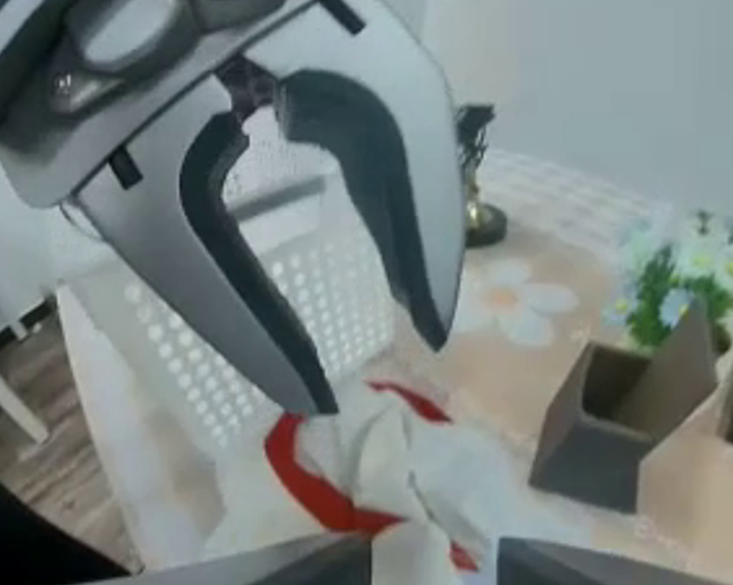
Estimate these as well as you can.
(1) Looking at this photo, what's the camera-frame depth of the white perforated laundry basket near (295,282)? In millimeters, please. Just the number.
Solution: 295
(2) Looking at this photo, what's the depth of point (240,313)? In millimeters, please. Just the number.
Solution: 132
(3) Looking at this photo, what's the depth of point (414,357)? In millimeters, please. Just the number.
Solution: 402
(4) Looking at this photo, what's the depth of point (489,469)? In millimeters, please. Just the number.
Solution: 277
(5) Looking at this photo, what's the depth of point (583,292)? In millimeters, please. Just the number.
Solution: 450
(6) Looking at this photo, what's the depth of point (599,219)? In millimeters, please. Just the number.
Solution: 597
